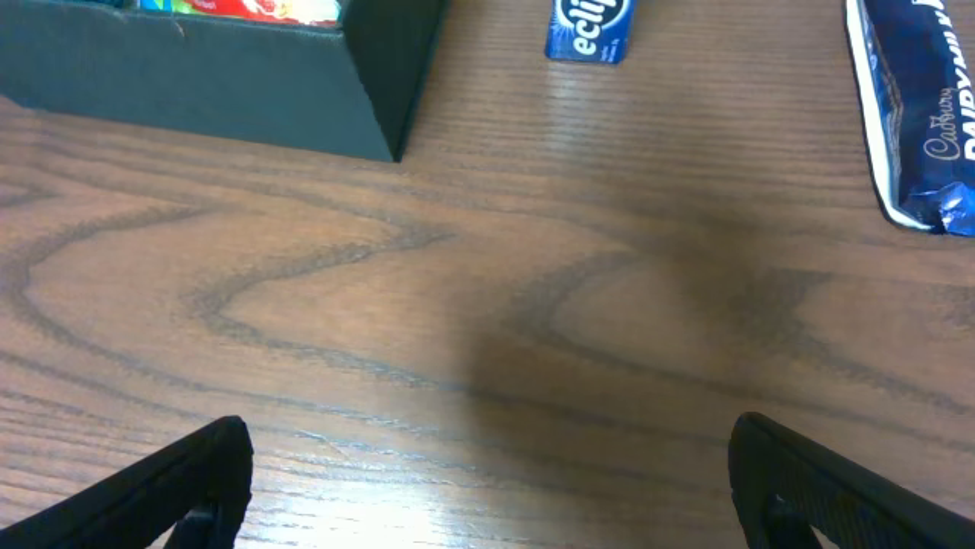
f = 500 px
Q1. How far is it, along the gripper's heading, from the fingertips to the matte dark square cardboard box at column 299, row 86?
A1. That'd be 5.1 inches.

Q2. Left/right offset of the matte dark square cardboard box at column 299, row 86 with respect to the end effector?
A2. I'd say 2.8 inches to the left.

Q3. fingertips—the small blue packet at column 573, row 35 distance?
A3. 8.0 inches, roughly.

Q4. Is the dark blue chocolate bar wrapper at column 908, row 60 at a distance of less than 19 inches from the tips of the gripper fingers?
A4. Yes

Q5. Seen from my wrist camera, is the matte dark square cardboard box at column 299, row 86 above or below my line, and how far?
A5. 2.3 inches up relative to the gripper axis.

